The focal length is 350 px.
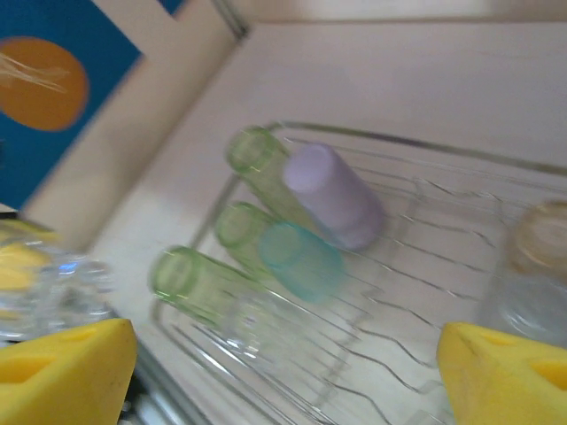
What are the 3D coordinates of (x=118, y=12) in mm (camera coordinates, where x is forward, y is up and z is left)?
(696, 404, 331)

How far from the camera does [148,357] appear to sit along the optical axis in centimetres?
53.7

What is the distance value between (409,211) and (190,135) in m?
0.510

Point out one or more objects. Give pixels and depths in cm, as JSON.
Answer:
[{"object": "teal tumbler", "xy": [301, 258], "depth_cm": 36.4}, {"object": "lilac tumbler", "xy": [334, 197], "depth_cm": 35.2}]

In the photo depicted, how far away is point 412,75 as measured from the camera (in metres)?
0.552

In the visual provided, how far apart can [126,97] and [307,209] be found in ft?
1.955

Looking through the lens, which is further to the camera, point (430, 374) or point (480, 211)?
point (480, 211)

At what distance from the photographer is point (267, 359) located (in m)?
0.438

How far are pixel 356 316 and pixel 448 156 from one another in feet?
0.796

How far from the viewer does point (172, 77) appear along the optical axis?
82.2cm

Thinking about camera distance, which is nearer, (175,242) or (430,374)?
(430,374)

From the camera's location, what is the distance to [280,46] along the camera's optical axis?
0.762 m

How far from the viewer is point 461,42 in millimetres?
536

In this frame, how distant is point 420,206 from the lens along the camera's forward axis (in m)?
0.445

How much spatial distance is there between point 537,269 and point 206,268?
0.980ft

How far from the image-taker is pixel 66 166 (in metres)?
0.714

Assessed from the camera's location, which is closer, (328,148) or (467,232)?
(328,148)

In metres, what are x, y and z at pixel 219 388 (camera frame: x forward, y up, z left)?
(0.461, -0.234, 0.083)
